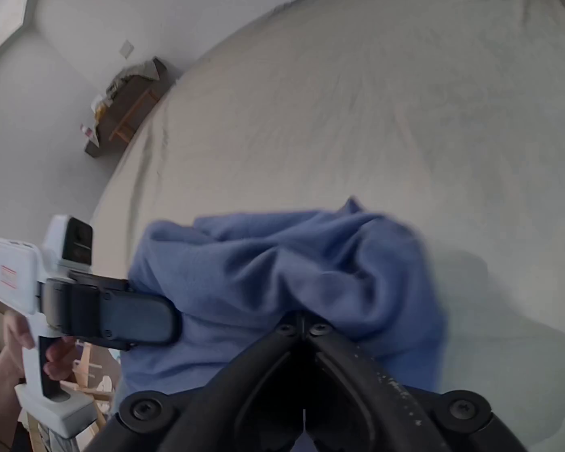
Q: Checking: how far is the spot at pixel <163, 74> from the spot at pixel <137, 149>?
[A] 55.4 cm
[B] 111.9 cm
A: B
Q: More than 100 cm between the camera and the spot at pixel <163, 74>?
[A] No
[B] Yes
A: B
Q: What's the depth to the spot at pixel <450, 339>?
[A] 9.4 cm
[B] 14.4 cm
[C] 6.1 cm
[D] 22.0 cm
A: A
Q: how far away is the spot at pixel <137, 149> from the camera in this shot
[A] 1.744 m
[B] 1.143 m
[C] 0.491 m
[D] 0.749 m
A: D
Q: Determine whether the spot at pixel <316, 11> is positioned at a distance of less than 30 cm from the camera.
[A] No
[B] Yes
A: A
